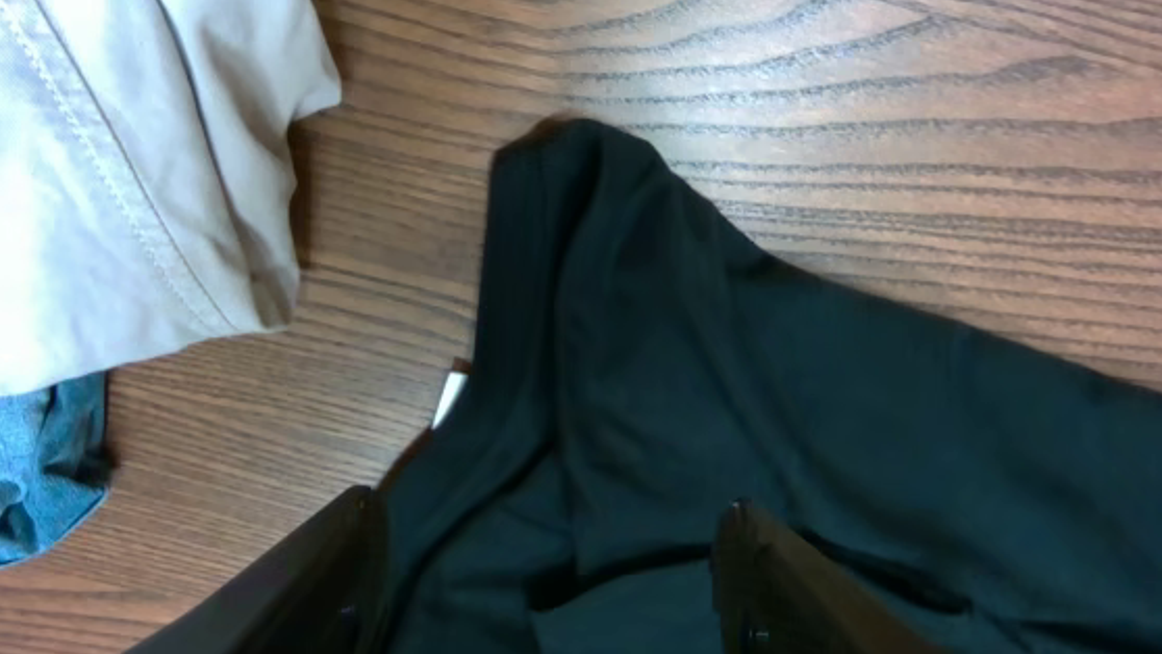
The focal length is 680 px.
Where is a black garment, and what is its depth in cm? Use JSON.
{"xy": [694, 380], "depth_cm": 24.2}
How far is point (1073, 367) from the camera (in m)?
0.243
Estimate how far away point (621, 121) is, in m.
0.221
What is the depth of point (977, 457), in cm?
24.7
